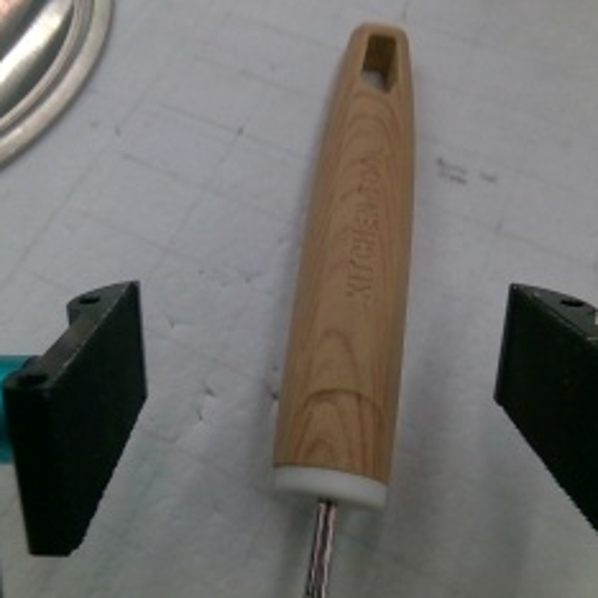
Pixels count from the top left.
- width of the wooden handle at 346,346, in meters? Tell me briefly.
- Width-wise, the wooden handle at 346,346 comes in at 0.02 m.
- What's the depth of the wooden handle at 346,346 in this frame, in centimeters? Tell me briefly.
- The wooden handle at 346,346 lies at roughly 10 cm from the camera.
